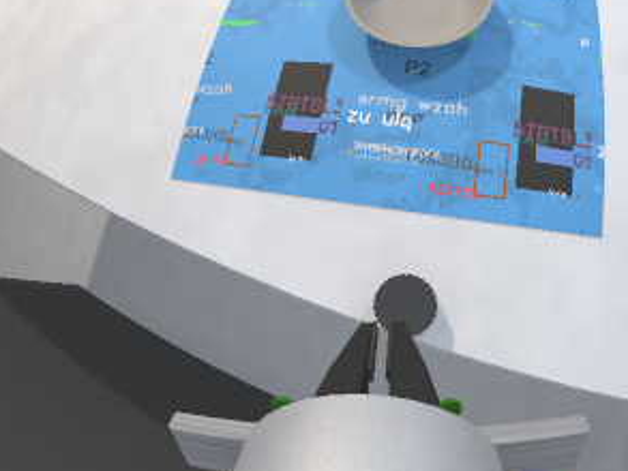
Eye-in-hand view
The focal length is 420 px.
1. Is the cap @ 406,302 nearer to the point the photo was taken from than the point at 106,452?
Yep.
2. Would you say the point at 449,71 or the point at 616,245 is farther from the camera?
The point at 449,71.
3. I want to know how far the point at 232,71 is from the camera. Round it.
0.28 m.
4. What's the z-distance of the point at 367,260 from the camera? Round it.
0.24 m.
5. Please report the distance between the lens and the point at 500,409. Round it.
0.75 m.
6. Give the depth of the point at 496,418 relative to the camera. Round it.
0.75 m.
